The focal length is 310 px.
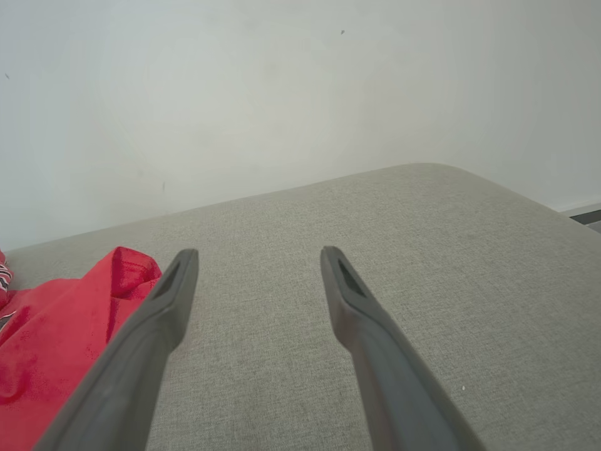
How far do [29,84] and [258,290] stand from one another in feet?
1.823

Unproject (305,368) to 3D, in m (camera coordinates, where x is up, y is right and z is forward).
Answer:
(-0.093, 0.003, 0.194)

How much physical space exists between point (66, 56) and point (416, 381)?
65.3 centimetres

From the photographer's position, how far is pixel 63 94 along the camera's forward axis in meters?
0.492

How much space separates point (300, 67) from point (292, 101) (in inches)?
2.17

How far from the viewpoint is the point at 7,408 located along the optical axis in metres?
0.167

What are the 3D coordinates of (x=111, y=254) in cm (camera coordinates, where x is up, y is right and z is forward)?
(-2.3, -15.4, 23.4)

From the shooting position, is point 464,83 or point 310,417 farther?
point 464,83

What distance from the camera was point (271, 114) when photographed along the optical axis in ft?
1.875

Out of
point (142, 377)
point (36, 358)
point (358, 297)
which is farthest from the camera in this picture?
point (36, 358)

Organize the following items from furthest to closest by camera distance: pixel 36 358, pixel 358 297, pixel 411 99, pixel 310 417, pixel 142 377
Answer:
pixel 411 99
pixel 36 358
pixel 310 417
pixel 358 297
pixel 142 377

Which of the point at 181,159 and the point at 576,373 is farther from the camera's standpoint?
the point at 181,159

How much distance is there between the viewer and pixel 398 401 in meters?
0.062

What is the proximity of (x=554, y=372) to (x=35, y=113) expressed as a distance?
2.415 feet

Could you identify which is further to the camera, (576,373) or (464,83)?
(464,83)

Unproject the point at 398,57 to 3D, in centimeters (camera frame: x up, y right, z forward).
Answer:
(29.3, 17.0, 57.3)

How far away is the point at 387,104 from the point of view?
0.603 meters

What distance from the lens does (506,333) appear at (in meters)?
0.201

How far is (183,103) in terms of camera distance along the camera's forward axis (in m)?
0.536

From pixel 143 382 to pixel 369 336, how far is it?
5.4 cm

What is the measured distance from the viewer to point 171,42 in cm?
49.8

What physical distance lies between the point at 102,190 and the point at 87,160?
61 millimetres

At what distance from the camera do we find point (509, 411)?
0.532ft
